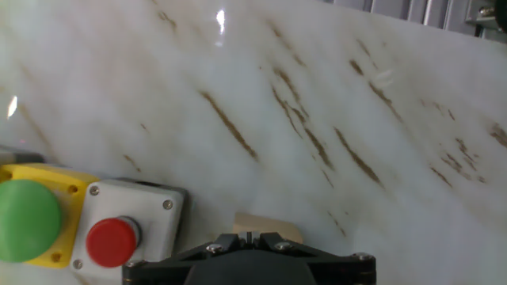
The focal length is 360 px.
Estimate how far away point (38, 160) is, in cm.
34.0
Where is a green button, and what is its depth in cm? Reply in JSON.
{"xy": [30, 213], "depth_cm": 25.7}
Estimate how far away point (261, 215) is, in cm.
35.2
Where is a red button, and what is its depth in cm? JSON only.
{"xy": [112, 241], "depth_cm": 25.1}
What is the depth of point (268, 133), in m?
0.36
